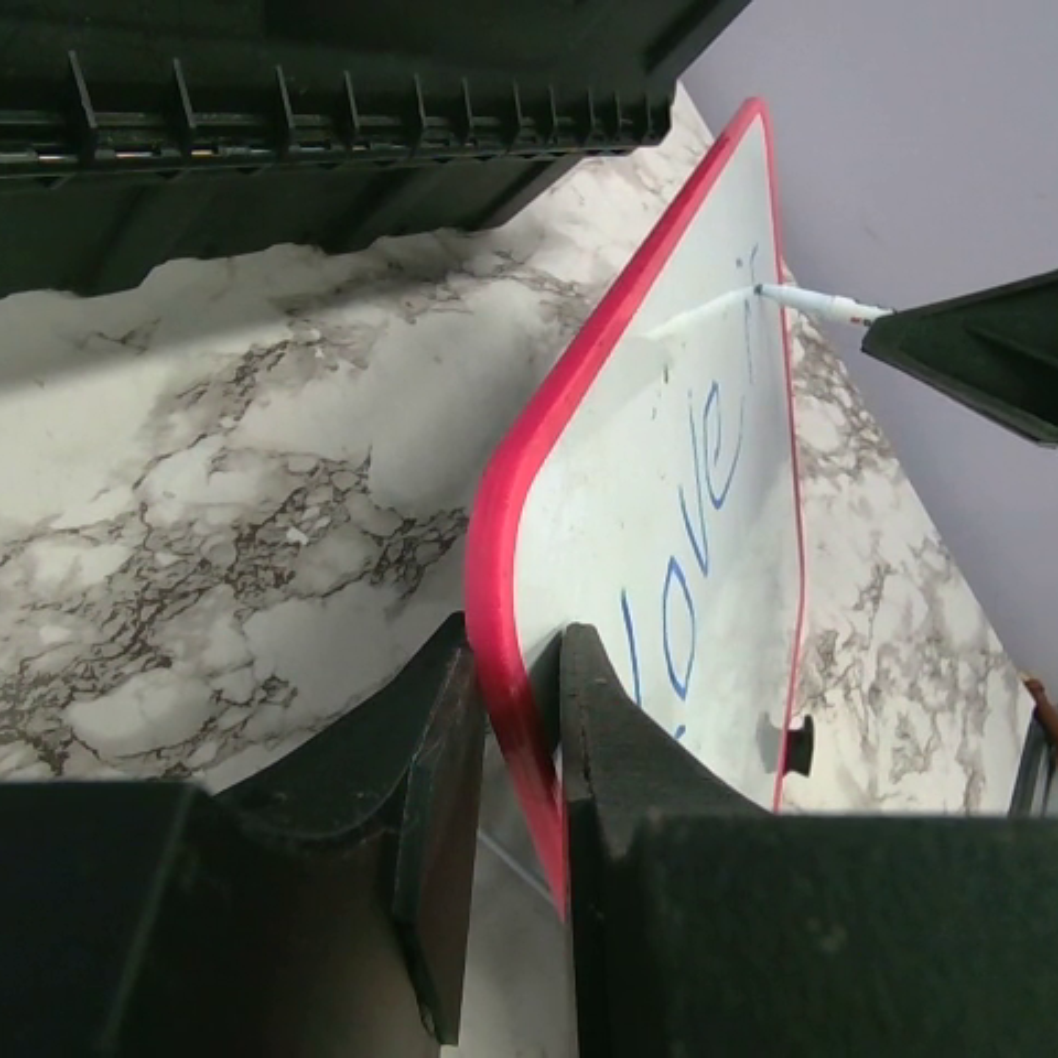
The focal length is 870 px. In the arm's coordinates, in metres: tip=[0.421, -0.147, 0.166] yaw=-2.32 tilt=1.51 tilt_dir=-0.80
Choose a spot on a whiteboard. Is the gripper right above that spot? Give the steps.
Whiteboard: at (635, 516)
Spot straight below the gripper: (513, 648)
Error right in the image ≈ 0.029 m
Error up in the image ≈ 0.039 m
Image right, in the arm's axes = (cos(yaw), sin(yaw)) = (cos(-2.32), sin(-2.32)) = (-0.681, -0.732)
Image up, in the arm's axes = (-sin(yaw), cos(yaw)) = (0.732, -0.681)
Move = error right · image right + error up · image up = 0.029 · (-0.681, -0.732) + 0.039 · (0.732, -0.681) = (0.009, -0.048) m
Target = tip + move = (0.421, -0.147) + (0.009, -0.048) = (0.430, -0.195) m
Distance to move = √(0.009² + (-0.048)²) = 0.049 m
Lined up (within 0.02 m)? 0.049 ≥ 0.02, so no
